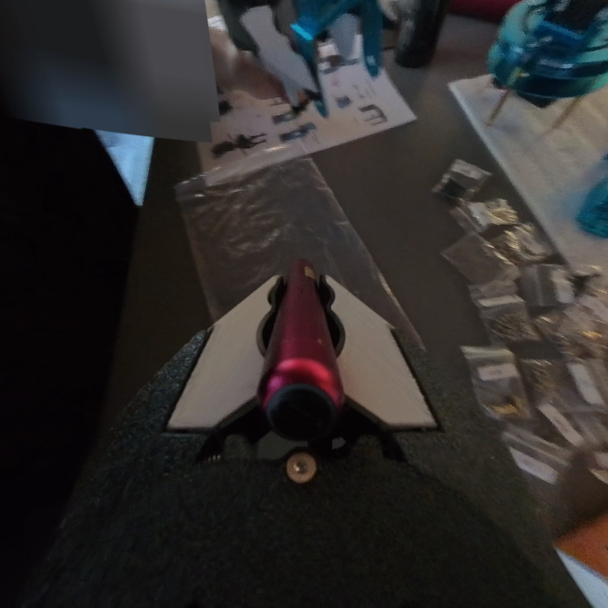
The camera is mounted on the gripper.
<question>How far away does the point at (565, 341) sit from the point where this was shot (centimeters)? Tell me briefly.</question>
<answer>From the viewpoint of this photo, the point at (565, 341) is 21.5 cm away.</answer>
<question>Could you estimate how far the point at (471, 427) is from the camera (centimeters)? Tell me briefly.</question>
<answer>The estimated depth of the point at (471, 427) from the camera is 6.3 cm.</answer>
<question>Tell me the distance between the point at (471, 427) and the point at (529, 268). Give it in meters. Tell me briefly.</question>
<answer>The straight-line distance between the point at (471, 427) and the point at (529, 268) is 0.256 m.</answer>
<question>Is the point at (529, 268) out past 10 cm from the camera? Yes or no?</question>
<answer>yes</answer>
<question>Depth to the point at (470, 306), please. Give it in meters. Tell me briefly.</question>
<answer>The z-distance from the camera to the point at (470, 306) is 0.237 m.</answer>
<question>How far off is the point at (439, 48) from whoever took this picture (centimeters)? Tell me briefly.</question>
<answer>Looking through the camera, the point at (439, 48) is about 37.7 cm away.</answer>
